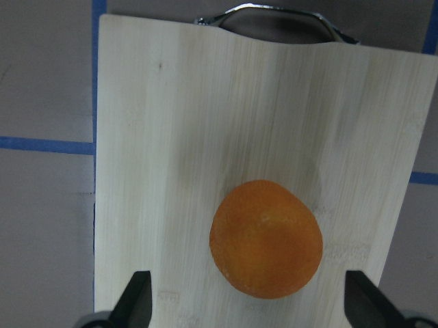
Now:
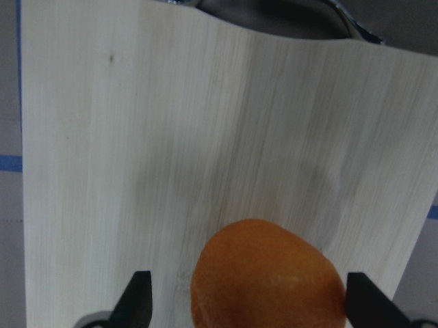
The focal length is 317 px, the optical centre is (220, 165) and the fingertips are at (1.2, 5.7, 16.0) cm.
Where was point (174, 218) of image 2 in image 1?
[207, 184]
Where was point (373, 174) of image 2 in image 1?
[361, 144]
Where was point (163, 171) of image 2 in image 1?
[198, 148]
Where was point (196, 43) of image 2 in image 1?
[219, 51]
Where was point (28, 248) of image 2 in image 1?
[97, 212]
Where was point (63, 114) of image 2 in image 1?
[126, 108]
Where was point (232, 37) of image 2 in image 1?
[245, 46]
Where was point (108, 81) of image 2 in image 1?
[158, 82]
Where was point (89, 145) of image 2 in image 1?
[144, 129]
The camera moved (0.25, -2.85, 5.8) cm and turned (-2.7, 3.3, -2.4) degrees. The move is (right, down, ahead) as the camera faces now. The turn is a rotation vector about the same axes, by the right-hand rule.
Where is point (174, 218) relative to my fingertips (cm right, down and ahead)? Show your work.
In image 1: (207, 184)
Lens distortion: small
Without the rotation = (207, 184) rotated by (2.7, -3.3, 2.4) degrees = (188, 168)
Parallax in y = 168 - 218 = -50 px
Pixels from centre = 168 - 165 = 3 px
Depth = (focal length * move down - pixels from centre * move ahead) / parallax = (317 * (-2.85) - 3 * 5.8) / (-50) = (-903.45 - 17.4) / (-50) = -920.85 / (-50) = 18.4 cm
Right of the camera = (x - centre x) * depth / focal length = (174 - 220) * 18.4 / 317 = -2.7 cm
Down from the camera = (y - centre y) * depth / focal length = (218 - 165) * 18.4 / 317 = 3.1 cm
Offset = (right, down, depth) - fingertips = (-2.7, 3.1, 18.4) - (1.2, 5.7, 16.0) = (-3.9, -2.6, 2.4) cm
Would the fingertips close on that exact spot? no
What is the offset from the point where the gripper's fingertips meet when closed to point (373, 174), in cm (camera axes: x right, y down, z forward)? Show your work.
In image 1: (361, 144)
Lens distortion: small
Without the rotation = (361, 144) rotated by (2.7, -3.3, 2.4) degrees = (341, 135)
Parallax in y = 135 - 174 = -39 px
Pixels from centre = 135 - 165 = -30 px
Depth = (focal length * move down - pixels from centre * move ahead) / parallax = (317 * (-2.85) - (-30) * 5.8) / (-39) = (-903.45 - (-174)) / (-39) = -729.45 / (-39) = 18.7 cm
Right of the camera = (x - centre x) * depth / focal length = (373 - 220) * 18.7 / 317 = 9.0 cm
Down from the camera = (y - centre y) * depth / focal length = (174 - 165) * 18.7 / 317 = 0.5 cm
Offset = (right, down, depth) - fingertips = (9.0, 0.5, 18.7) - (1.2, 5.7, 16.0) = (7.8, -5.2, 2.7) cm
Would the fingertips close on that exact spot? no
